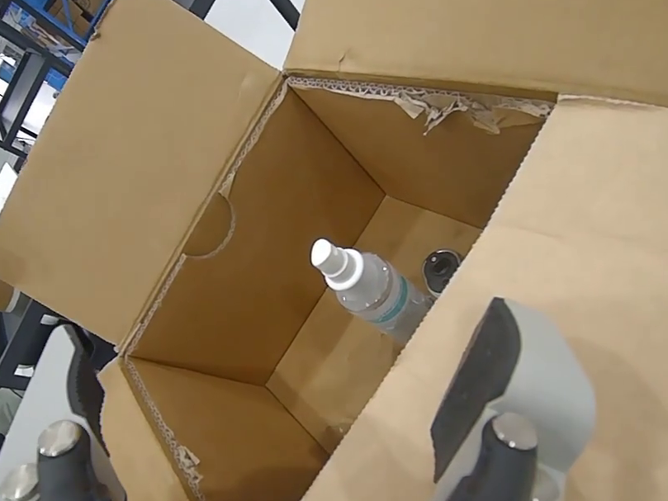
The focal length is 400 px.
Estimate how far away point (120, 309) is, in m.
0.28
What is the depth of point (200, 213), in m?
0.27
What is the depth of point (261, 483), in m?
0.25
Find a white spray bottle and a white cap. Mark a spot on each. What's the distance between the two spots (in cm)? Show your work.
White spray bottle: pixel (370, 289), depth ≈ 22.2 cm
White cap: pixel (341, 265), depth ≈ 21.5 cm
Difference in the image plane ≈ 2.1 cm
Depth difference = 22.2 − 21.5 = 0.7 cm
Straight-line distance = √(difference in the image plane² + depth difference²) = √(2.1² + 0.7²) = 2.2 cm
